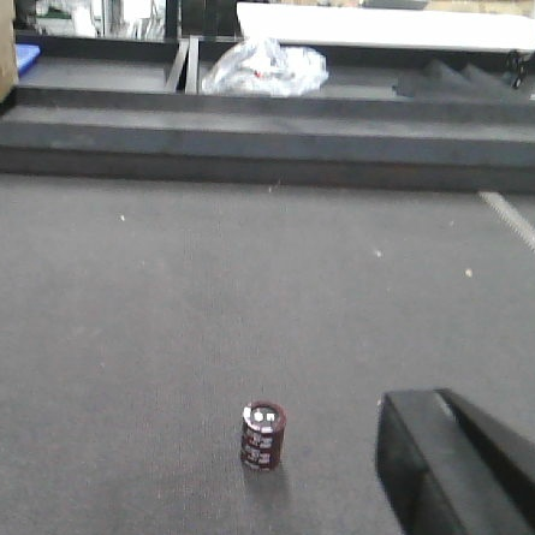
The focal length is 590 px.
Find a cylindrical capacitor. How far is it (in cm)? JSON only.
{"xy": [263, 420], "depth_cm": 42.3}
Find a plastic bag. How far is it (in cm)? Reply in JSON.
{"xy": [256, 66], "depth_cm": 142.2}
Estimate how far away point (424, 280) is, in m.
0.646
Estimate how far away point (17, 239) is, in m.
0.693
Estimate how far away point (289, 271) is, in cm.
65.9
